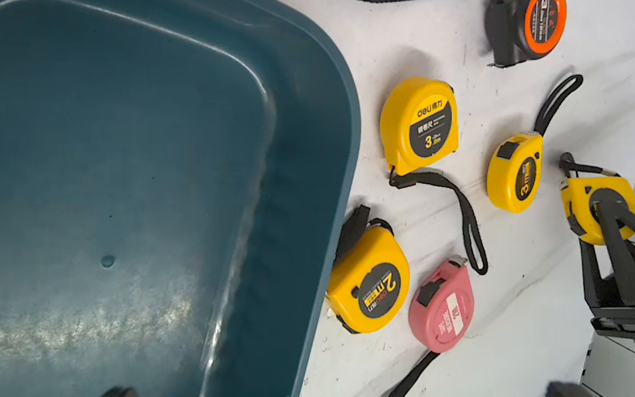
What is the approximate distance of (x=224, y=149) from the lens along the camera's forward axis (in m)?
0.226

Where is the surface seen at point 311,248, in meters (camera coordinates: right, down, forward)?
(-0.002, 0.022, 0.209)

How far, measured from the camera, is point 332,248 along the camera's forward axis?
0.203m

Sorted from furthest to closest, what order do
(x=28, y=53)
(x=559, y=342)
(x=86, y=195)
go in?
(x=559, y=342), (x=86, y=195), (x=28, y=53)

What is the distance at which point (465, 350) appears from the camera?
0.432 metres

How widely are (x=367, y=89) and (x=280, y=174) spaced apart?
8.4cm

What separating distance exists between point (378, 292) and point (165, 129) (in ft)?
0.544

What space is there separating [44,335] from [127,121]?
98mm

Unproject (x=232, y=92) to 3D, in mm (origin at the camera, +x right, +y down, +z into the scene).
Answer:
(-43, -52, 219)

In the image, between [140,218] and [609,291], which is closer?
[140,218]

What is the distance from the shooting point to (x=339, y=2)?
24.0cm

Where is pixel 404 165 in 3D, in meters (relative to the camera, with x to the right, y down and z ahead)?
(0.057, -0.021, 0.278)

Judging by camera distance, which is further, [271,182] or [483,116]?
[483,116]

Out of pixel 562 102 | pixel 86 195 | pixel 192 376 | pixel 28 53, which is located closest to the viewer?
pixel 28 53

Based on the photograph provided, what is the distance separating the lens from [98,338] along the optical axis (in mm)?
216

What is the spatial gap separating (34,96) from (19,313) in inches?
3.51

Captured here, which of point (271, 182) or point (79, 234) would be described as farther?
point (271, 182)

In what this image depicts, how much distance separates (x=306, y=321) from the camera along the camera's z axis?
21.0 cm

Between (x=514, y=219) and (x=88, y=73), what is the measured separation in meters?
0.380

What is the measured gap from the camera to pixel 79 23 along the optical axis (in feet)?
0.573

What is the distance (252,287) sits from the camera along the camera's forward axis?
242 millimetres

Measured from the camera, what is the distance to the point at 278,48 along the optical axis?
19.9 cm

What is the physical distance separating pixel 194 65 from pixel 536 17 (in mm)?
237
